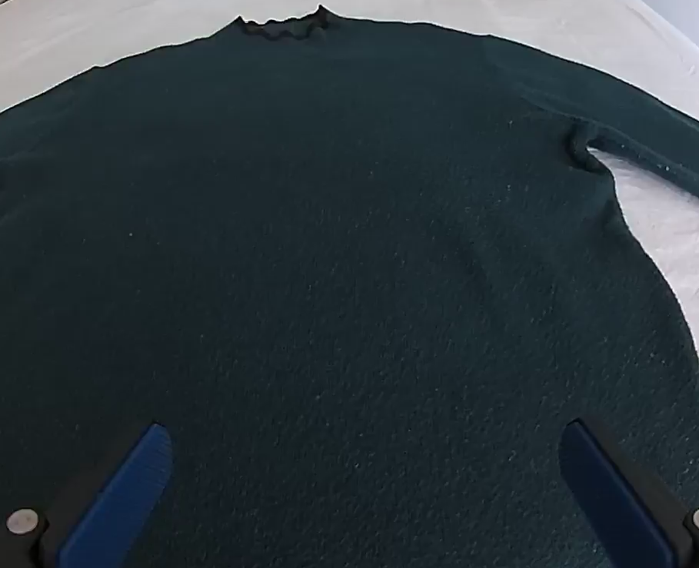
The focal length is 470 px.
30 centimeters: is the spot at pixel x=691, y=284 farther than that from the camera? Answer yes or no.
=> No
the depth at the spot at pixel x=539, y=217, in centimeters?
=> 24.4
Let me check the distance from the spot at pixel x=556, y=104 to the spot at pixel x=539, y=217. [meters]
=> 0.129
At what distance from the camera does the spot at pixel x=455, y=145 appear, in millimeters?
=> 282
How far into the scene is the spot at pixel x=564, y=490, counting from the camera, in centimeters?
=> 15.8
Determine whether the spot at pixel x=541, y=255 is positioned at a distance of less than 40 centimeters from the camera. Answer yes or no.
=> Yes
